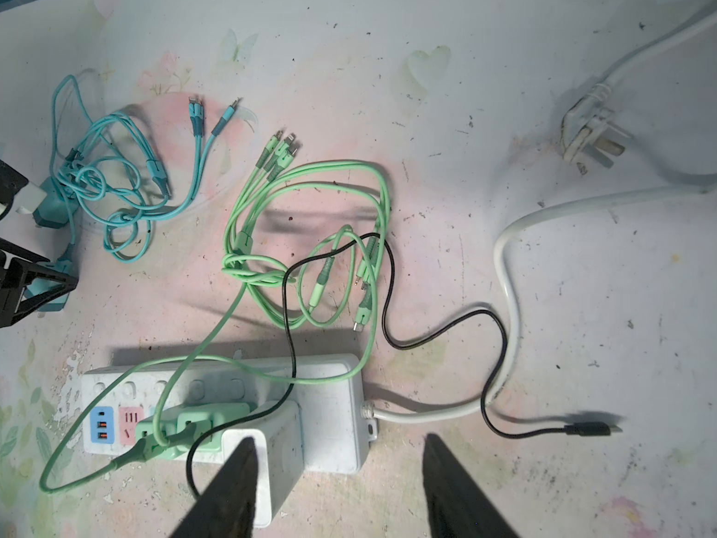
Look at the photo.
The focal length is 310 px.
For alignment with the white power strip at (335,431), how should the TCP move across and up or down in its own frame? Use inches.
In the end effector's frame, pointing the fingers straight at the white power strip at (335,431) calls for a shift of 0.1 inches to the right and 4.5 inches down.

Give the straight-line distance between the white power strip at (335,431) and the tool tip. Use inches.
Around 5.9 inches to the white power strip at (335,431).

